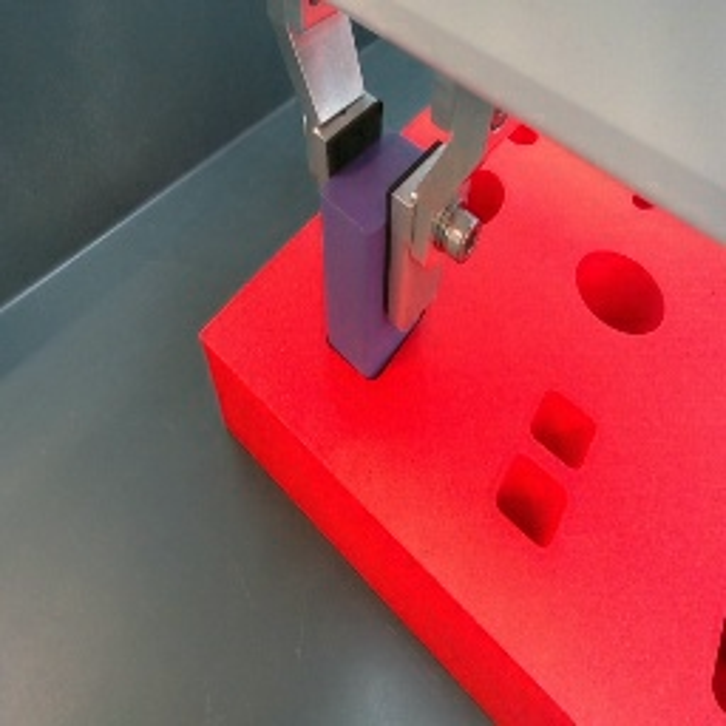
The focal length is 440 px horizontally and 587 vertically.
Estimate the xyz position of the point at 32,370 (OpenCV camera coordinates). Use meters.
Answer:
(-0.156, 0.003, 0.212)

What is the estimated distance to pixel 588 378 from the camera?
0.536ft

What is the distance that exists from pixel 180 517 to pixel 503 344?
14.1cm

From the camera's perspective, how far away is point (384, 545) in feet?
0.471

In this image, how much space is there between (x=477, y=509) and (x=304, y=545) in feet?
0.246

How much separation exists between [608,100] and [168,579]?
0.587ft

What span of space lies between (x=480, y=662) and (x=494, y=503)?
0.120ft

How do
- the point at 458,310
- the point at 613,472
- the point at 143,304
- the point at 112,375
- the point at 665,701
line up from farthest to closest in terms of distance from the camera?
1. the point at 143,304
2. the point at 112,375
3. the point at 458,310
4. the point at 613,472
5. the point at 665,701

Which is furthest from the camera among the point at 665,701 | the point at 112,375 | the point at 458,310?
the point at 112,375

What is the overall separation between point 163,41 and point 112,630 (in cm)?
23.1

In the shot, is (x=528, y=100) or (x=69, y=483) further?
(x=69, y=483)

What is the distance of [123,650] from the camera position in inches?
6.28

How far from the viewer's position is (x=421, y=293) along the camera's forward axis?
0.143m

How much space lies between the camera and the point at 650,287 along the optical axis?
19.0cm

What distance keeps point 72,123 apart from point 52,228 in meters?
0.043

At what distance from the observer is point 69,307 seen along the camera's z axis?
0.230 meters

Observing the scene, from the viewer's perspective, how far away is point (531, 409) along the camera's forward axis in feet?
0.513

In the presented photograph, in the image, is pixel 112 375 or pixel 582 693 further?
pixel 112 375

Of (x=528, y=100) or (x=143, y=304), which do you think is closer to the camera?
(x=528, y=100)

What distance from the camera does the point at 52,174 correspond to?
0.228 meters

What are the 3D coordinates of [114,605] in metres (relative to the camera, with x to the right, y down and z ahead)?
(-0.091, 0.069, 0.166)

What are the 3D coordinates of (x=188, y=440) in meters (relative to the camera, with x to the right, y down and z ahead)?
(-0.075, 0.026, 0.199)

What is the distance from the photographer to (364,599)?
0.172 metres
